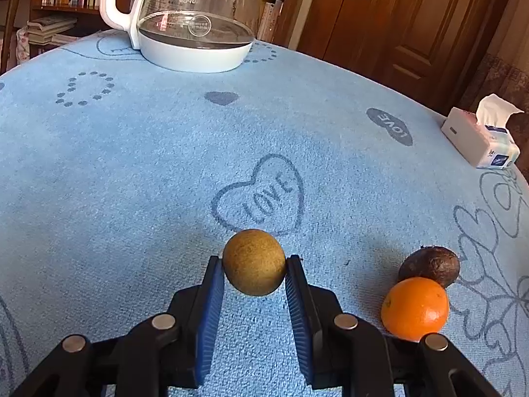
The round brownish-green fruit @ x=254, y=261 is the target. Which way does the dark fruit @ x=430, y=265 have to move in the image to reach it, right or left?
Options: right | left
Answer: left
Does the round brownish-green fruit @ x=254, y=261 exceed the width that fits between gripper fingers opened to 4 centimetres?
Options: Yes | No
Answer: No
